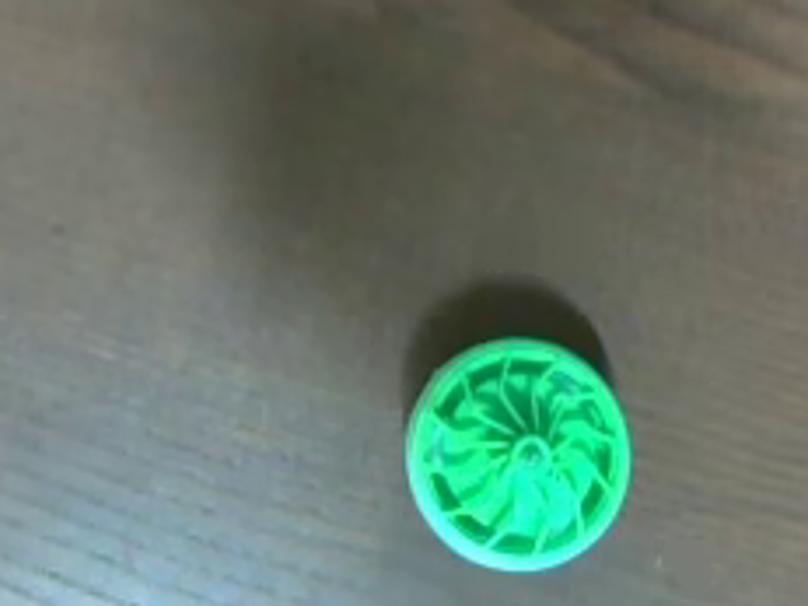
Prompt: Looking at the green disc at pixel x=519, y=439, how wide is it in inches? Round it. Tell me briefly.
Response: Roughly 2 inches.

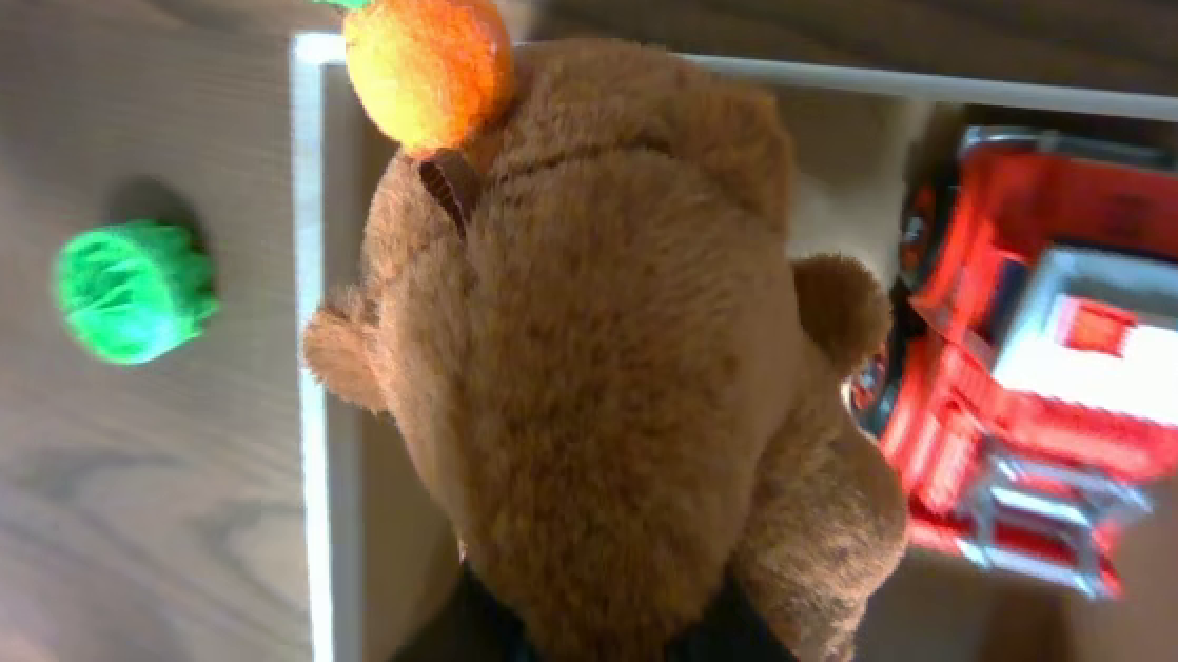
Prompt: Looking at the green round toy at pixel x=138, y=302, how wide is it in inches? Round it. Tell me briefly.
Response: Roughly 2 inches.

